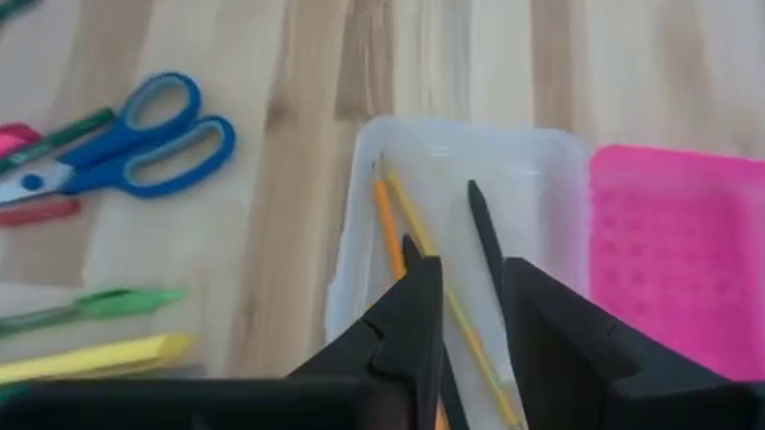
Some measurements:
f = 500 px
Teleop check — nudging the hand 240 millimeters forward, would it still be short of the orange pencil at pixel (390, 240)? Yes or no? No
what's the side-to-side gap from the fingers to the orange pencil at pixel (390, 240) About 31 millimeters left.
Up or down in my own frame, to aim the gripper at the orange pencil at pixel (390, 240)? It's down in the gripper's frame.
